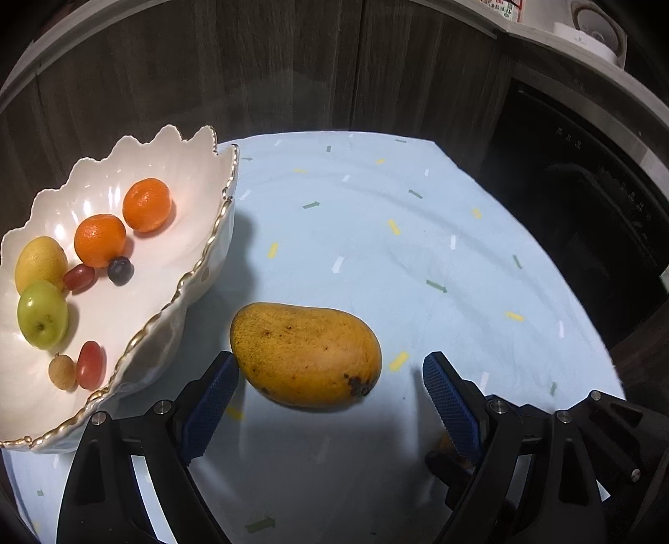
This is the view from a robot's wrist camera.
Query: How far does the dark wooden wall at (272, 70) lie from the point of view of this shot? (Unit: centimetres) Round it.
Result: about 31 centimetres
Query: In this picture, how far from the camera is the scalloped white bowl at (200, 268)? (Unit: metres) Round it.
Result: about 0.09 metres
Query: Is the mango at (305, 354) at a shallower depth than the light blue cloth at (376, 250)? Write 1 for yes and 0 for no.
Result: 1
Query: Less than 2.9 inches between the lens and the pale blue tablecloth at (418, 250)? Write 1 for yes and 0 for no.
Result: 0
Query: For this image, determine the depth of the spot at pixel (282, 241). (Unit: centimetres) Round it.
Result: about 18 centimetres
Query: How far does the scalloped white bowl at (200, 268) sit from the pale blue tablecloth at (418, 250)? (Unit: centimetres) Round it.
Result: about 15 centimetres
